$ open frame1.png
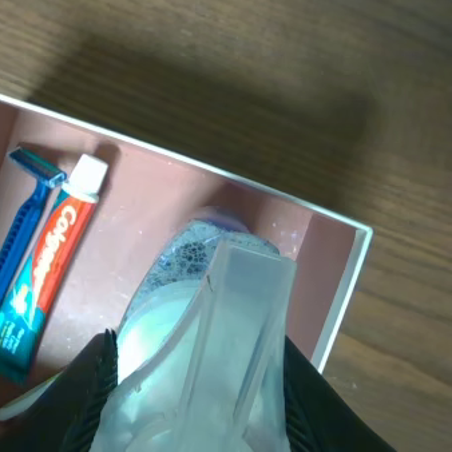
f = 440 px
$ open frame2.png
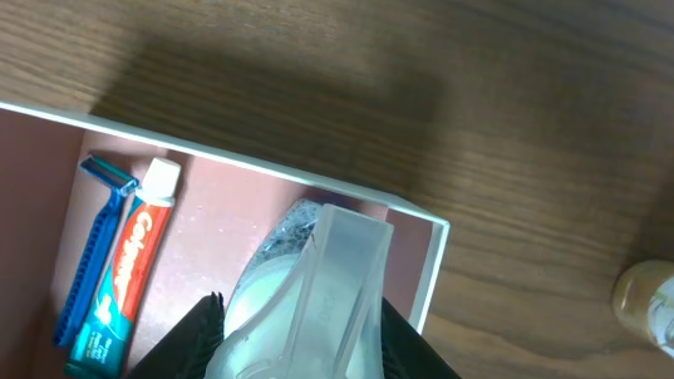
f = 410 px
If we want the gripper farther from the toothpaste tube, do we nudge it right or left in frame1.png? right
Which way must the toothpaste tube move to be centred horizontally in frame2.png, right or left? right
